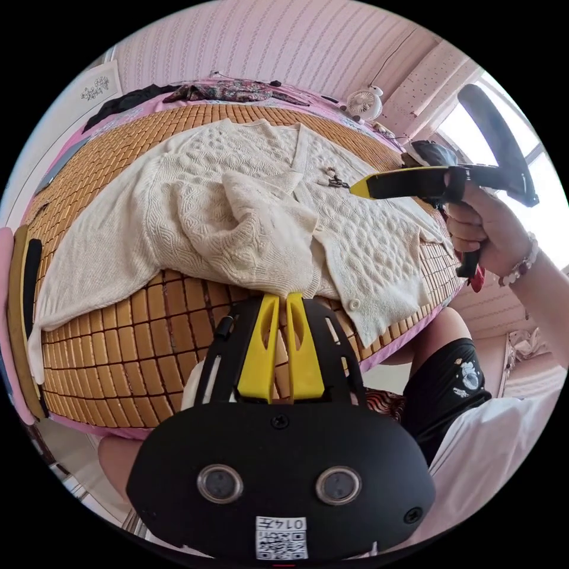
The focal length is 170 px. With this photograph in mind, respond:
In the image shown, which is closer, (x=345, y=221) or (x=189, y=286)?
(x=189, y=286)

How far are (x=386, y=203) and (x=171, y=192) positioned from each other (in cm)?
39.8

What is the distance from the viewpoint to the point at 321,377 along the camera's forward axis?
0.07m

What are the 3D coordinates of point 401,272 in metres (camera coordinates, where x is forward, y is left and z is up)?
(0.241, -0.194, 0.030)

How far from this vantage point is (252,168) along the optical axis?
21.6 cm

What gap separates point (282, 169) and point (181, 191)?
0.543 ft

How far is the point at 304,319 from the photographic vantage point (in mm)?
95

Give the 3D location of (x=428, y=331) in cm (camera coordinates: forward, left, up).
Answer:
(30.6, -34.2, -9.8)

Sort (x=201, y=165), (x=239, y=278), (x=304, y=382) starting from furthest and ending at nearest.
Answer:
(x=201, y=165) > (x=239, y=278) > (x=304, y=382)

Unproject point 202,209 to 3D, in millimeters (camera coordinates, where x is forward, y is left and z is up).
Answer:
(149, 86, 83)

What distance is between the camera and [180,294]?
0.481 feet

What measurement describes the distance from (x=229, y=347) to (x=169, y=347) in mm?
102

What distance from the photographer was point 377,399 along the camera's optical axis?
27.6 cm

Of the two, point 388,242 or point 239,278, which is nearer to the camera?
point 239,278

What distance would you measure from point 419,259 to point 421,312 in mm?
105

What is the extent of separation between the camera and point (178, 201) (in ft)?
0.46

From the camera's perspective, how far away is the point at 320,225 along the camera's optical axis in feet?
0.70

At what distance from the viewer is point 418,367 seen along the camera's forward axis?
27.6 centimetres

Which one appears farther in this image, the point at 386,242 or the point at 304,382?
the point at 386,242

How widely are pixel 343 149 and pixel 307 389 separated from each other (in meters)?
0.53

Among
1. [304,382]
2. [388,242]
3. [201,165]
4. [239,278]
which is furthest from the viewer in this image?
[388,242]

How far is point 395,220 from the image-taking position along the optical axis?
11.20 inches

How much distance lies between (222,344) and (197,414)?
1.47 inches
